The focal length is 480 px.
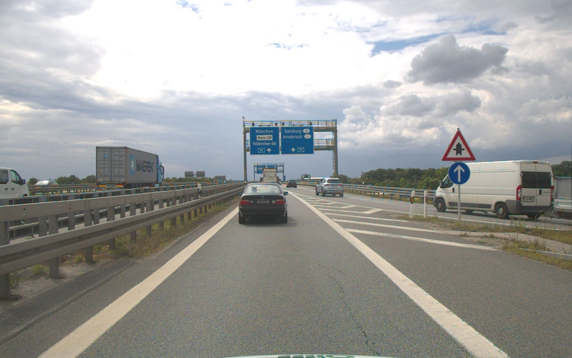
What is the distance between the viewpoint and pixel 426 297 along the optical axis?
6.39 meters

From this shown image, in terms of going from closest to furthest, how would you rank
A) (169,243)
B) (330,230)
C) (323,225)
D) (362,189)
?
(169,243) → (330,230) → (323,225) → (362,189)

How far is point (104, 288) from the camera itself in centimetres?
687

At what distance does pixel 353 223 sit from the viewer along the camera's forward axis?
53.6 ft

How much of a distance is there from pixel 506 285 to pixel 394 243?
457 cm

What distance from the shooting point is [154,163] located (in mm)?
50054

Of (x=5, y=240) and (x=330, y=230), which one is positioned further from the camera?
(x=330, y=230)

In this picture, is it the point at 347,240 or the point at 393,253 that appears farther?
the point at 347,240

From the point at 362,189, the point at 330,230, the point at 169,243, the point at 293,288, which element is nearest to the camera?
the point at 293,288

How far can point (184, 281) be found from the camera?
289 inches

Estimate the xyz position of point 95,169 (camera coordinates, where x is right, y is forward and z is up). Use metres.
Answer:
(-15.49, 38.16, 0.51)

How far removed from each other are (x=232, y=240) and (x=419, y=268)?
17.9 ft

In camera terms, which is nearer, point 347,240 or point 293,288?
point 293,288

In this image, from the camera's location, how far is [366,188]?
4805 cm

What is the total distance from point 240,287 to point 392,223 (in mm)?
10791

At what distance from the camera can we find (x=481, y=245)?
11.0m

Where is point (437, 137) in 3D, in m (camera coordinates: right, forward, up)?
(5.03, 16.50, 1.25)

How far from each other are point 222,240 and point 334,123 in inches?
2649

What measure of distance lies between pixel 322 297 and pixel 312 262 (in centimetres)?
246

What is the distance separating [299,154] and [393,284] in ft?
229

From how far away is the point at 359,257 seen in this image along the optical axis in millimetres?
9440

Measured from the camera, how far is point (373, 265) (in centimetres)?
864

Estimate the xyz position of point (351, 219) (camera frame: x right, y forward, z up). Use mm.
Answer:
(2326, 18376, -1560)
